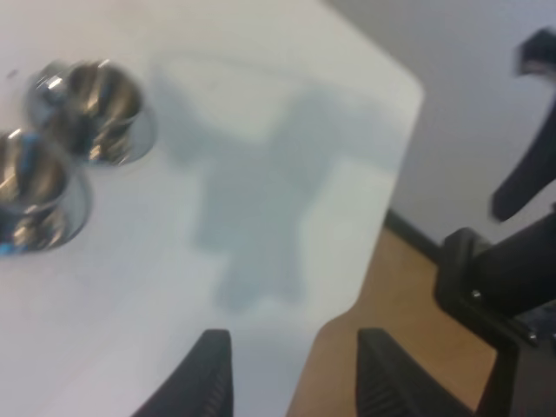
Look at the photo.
1. Need the farther of the spot at pixel (331,298) and the spot at pixel (77,169) from the camera.
[A] the spot at pixel (77,169)
[B] the spot at pixel (331,298)
B
2. distance camera the spot at pixel (65,292)
[A] 0.332m
[B] 0.609m
[C] 2.049m
[D] 1.117m
A
3. How far off is the spot at pixel (77,169) from the spot at pixel (155,313)?
[A] 0.182m
[B] 0.118m
B
4. i need the depth for the spot at pixel (66,233)
[A] 0.496m
[B] 0.350m
B
